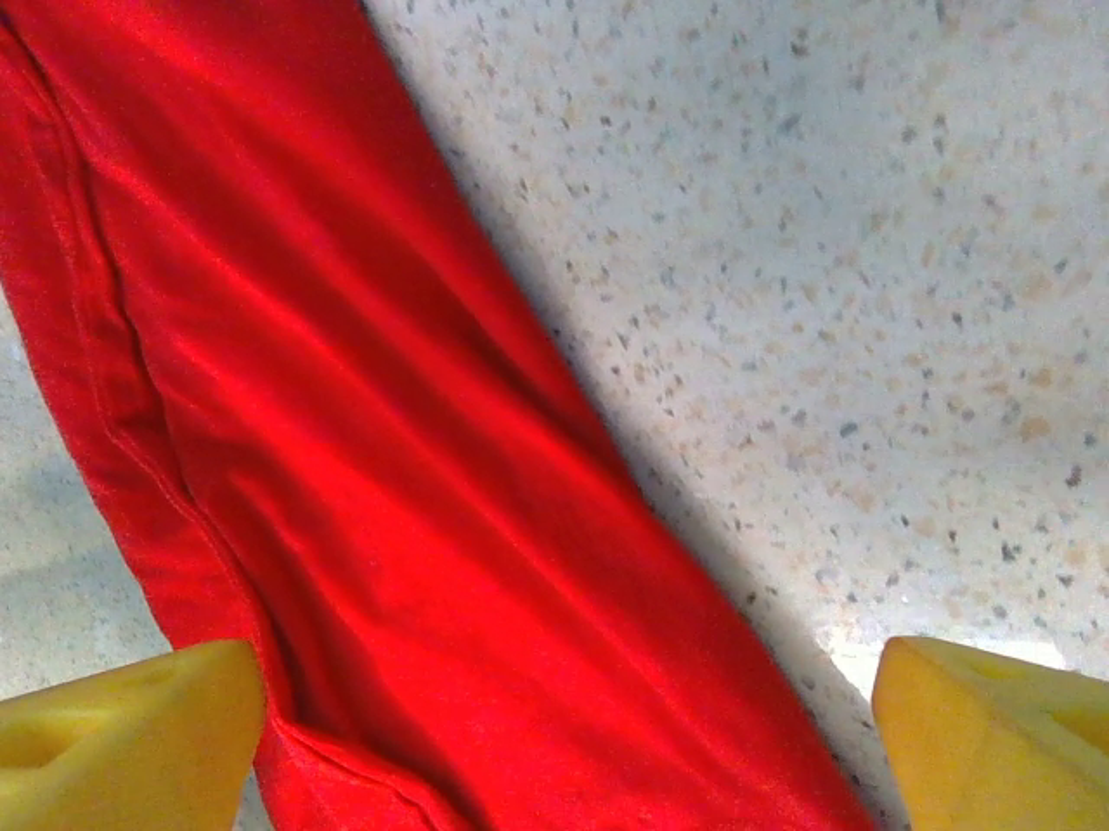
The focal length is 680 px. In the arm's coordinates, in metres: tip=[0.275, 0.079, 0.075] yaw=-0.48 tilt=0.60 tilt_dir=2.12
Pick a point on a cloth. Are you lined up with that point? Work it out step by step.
Cloth: pixel (349, 463)
Spot straight below the gripper: (717, 537)
Gap right in the picture ~ -0.103 m
Gap up in the picture ~ 0.008 m
Picture right, in the arm's axes = (cos(yaw), sin(yaw)) = (cos(-0.48), sin(-0.48)) = (0.887, -0.462)
Picture up, in the arm's axes = (-sin(yaw), cos(yaw)) = (0.462, 0.887)
Move = gap right * picture right + gap up * picture up = -0.103 * (0.887, -0.462) + 0.008 * (0.462, 0.887) = (-0.088, 0.055) m
Target = tip + move = (0.275, 0.079) + (-0.088, 0.055) = (0.187, 0.134) m
Length of the move = sqrt((-0.088)**2 + 0.055**2) = 0.104 m
Lined up (within 0.02 m)? 0.104 >= 0.02, so no
